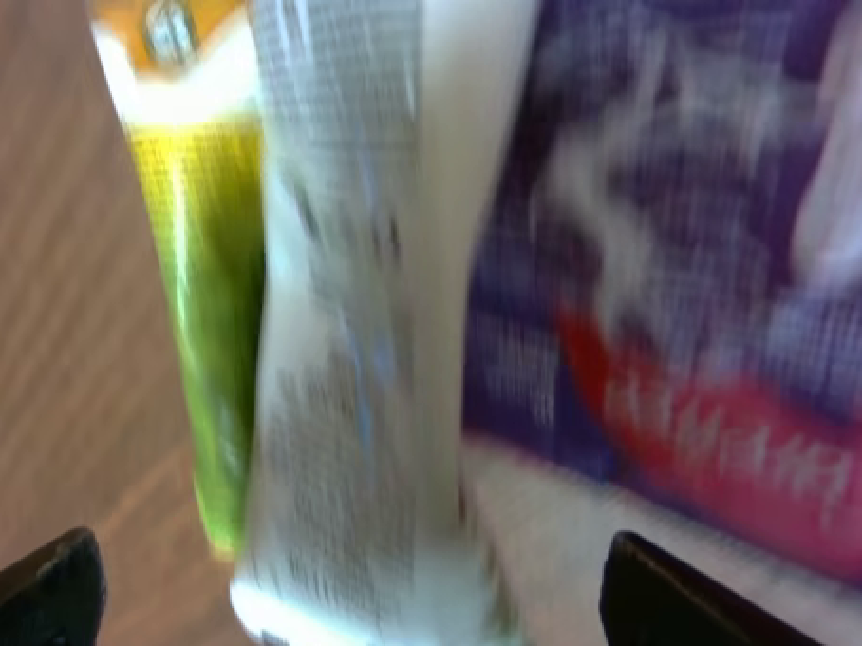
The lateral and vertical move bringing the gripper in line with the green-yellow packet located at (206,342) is 31 millimetres left and 15 millimetres up.
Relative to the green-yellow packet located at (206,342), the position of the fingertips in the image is lower.
